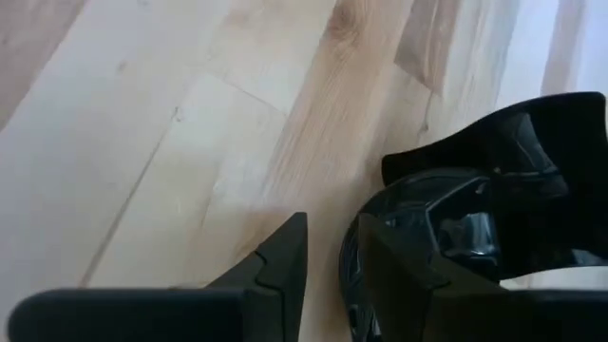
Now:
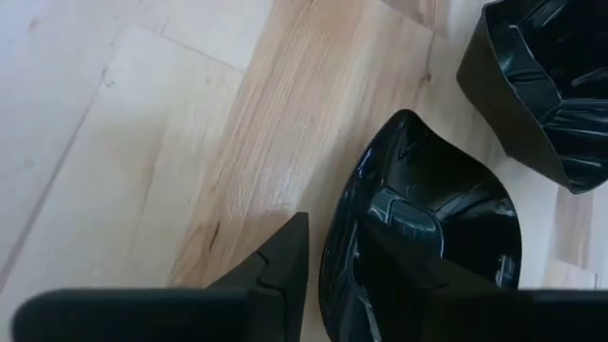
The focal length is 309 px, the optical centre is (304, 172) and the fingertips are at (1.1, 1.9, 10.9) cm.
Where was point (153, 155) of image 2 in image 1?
[212, 182]
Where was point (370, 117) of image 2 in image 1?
[380, 159]
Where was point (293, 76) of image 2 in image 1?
[325, 121]
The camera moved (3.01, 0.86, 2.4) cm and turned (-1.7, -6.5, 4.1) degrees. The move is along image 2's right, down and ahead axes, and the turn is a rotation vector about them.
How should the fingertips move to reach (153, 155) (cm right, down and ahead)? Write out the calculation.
In image 1: (212, 182)
Lens distortion: small
Corrected for the turn = (212, 182) rotated by (1.7, 6.5, -4.1) degrees = (250, 178)
Disparity in x = 250 - 153 = 97 px
Pixels from centre = 250 - 304 = -54 px
Depth = (focal length * move right - pixels from centre * move ahead) / disparity = (309 * 3.01 - (-54) * 2.4) / 97 = (930.09 - (-129.6)) / 97 = 1059.69 / 97 = 10.9 cm
Right of the camera = (x - centre x) * depth / focal length = (153 - 304) * 10.9 / 309 = -5.3 cm
Down from the camera = (y - centre y) * depth / focal length = (155 - 172) * 10.9 / 309 = -0.6 cm
Offset = (right, down, depth) - fingertips = (-5.3, -0.6, 10.9) - (1.1, 1.9, 10.9) = (-6.4, -2.5, 0.0) cm
Is that point where the fingertips would close? no
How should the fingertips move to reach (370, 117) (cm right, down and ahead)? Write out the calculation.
In image 1: (380, 159)
Lens distortion: small
Corrected for the turn = (380, 159) rotated by (1.7, 6.5, -4.1) degrees = (417, 142)
Disparity in x = 417 - 370 = 47 px
Pixels from centre = 417 - 304 = 113 px
Depth = (focal length * move right - pixels from centre * move ahead) / disparity = (309 * 3.01 - 113 * 2.4) / 47 = (930.09 - 271.2) / 47 = 658.89 / 47 = 14.0 cm
Right of the camera = (x - centre x) * depth / focal length = (370 - 304) * 14.0 / 309 = 3.0 cm
Down from the camera = (y - centre y) * depth / focal length = (117 - 172) * 14.0 / 309 = -2.5 cm
Offset = (right, down, depth) - fingertips = (3.0, -2.5, 14.0) - (1.1, 1.9, 10.9) = (1.9, -4.4, 3.1) cm
Is that point where the fingertips would close? no
